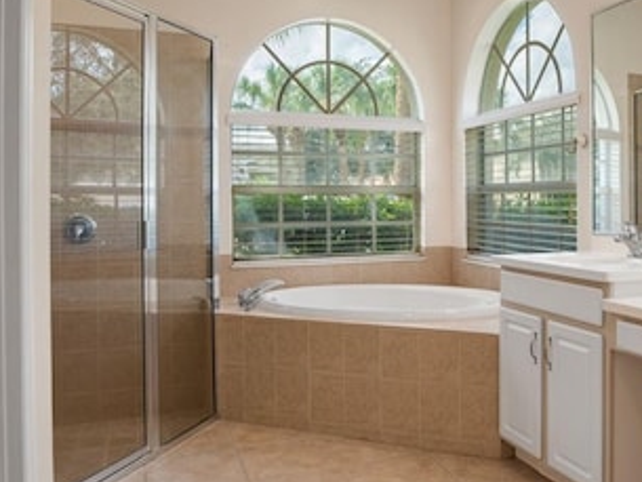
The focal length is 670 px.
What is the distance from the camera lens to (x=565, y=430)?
2.33m

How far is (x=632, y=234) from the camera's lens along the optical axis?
2.52 m

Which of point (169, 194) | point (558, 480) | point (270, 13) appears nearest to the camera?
point (558, 480)

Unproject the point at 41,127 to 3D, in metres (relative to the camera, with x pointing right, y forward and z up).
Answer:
(-0.87, 2.30, 0.37)

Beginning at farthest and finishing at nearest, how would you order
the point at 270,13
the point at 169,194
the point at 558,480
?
1. the point at 270,13
2. the point at 169,194
3. the point at 558,480

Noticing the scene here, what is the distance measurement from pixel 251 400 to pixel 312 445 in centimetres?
47

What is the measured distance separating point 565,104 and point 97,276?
2.27 m

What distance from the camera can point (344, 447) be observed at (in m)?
3.10

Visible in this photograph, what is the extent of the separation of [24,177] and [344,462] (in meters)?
1.68

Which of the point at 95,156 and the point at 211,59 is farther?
the point at 211,59

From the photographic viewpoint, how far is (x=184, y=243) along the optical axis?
3415 millimetres

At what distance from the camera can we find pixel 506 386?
273 centimetres

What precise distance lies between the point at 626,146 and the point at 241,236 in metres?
2.41

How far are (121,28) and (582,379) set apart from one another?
2277 mm

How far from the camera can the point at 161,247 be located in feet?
10.4

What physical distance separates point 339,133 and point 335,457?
2.16m

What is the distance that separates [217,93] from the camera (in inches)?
160

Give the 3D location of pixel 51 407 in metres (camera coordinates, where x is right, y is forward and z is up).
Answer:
(-0.90, 2.53, -0.56)

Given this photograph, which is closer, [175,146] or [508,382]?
[508,382]

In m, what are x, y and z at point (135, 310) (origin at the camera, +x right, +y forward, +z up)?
(-0.75, 3.01, -0.28)

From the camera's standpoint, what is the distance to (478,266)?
13.5 ft

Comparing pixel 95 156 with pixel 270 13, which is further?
pixel 270 13

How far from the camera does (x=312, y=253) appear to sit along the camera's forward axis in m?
4.41
